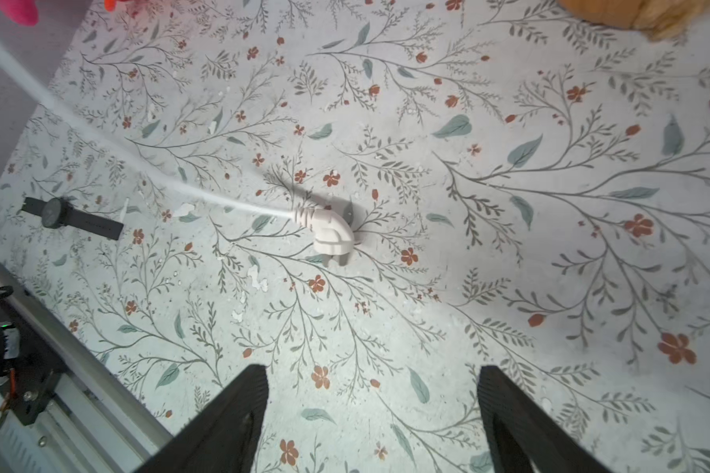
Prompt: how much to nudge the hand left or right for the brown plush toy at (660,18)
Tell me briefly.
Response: Best guess: 20.1cm right.

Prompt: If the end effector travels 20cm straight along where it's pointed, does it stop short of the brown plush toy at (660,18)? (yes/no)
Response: no

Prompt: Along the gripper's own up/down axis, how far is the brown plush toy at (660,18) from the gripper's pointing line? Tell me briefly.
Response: 13.0cm up relative to the gripper axis.

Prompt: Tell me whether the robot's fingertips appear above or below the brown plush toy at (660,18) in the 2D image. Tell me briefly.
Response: The robot's fingertips appear below the brown plush toy at (660,18) in the 2D image.

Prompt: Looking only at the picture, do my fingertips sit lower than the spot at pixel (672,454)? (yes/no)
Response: No.

